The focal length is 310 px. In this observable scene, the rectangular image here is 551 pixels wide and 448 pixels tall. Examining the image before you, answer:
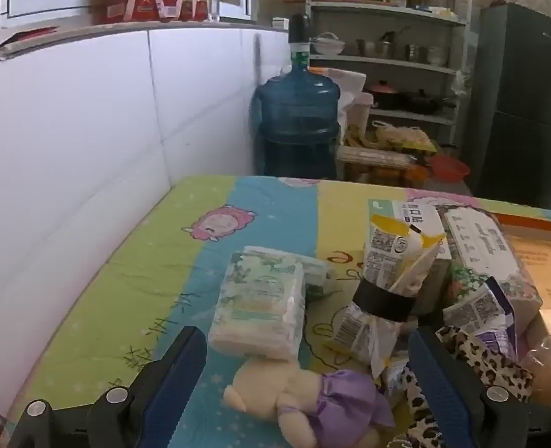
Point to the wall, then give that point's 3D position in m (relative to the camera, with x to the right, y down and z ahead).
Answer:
(61, 152), at (-0.233, -0.080, 0.276)

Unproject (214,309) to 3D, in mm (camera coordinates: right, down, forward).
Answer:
(-57, 76, 273)

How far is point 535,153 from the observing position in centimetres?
149.0

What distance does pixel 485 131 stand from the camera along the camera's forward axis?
1.584 metres

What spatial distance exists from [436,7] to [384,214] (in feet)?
7.068

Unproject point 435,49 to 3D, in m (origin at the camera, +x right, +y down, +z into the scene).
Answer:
(1.054, -1.235, 1.708)

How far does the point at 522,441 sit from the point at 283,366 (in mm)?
160

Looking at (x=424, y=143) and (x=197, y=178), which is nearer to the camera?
(x=197, y=178)

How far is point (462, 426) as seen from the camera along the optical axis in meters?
0.057

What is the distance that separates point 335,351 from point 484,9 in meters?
2.367

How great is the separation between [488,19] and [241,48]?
177.6 cm

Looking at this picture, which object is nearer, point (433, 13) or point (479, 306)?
point (479, 306)

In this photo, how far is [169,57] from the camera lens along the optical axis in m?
0.457

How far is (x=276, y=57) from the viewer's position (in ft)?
3.799

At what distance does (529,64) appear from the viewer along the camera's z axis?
1.206 meters

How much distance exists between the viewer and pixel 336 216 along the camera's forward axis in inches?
15.33

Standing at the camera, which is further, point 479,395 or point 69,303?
point 69,303

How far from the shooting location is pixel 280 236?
1.183ft
